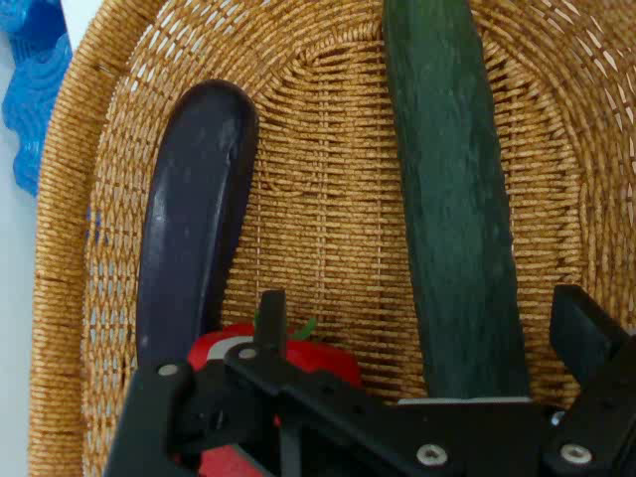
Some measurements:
1. Where in the image do you see a cucumber, and how far from the camera (in m)?
(x=453, y=199), 0.211 m
2. From where this photo was taken, how far away is the green stem, in m?
0.271 m
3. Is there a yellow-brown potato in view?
No
4. Where in the image do you see an eggplant, and how far from the camera (in m)?
(x=193, y=218), 0.259 m
